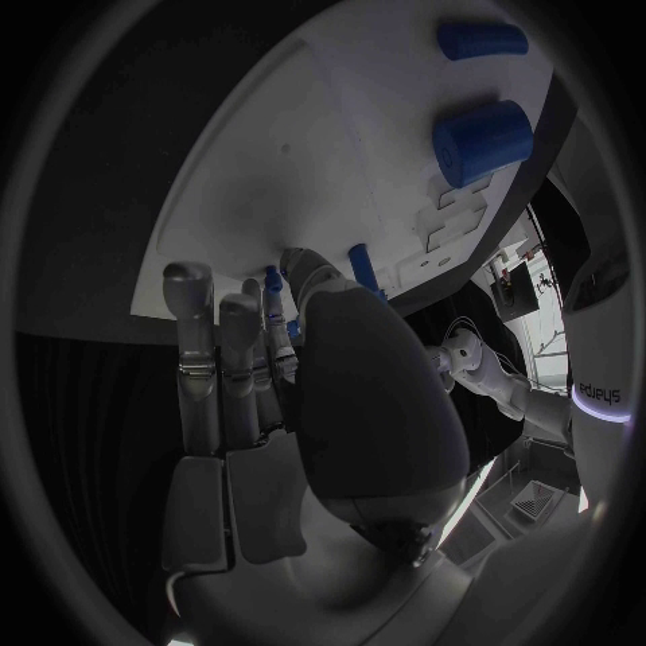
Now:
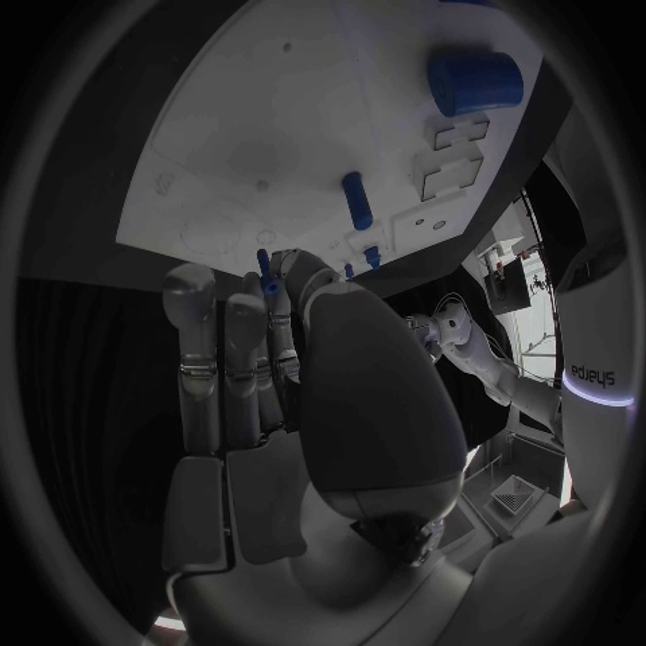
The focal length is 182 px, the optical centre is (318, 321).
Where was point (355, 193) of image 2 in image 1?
[361, 262]
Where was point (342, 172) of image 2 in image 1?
[348, 245]
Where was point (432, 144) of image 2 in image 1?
[436, 203]
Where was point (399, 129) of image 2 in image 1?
[402, 194]
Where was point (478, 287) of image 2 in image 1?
[485, 297]
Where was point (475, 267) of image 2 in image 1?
[481, 276]
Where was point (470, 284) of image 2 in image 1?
[478, 297]
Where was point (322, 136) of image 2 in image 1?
[326, 221]
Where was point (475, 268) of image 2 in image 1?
[481, 278]
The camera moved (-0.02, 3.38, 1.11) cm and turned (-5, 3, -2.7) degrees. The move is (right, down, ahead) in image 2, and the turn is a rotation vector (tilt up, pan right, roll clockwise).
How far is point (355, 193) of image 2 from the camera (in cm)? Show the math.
Match in image 1: (361, 262)
Lens distortion: too large to triangulate
Depth ≈ 12.6 cm
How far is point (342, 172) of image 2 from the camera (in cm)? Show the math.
Match in image 1: (348, 245)
Lens distortion: too large to triangulate
Depth ≈ 12.4 cm
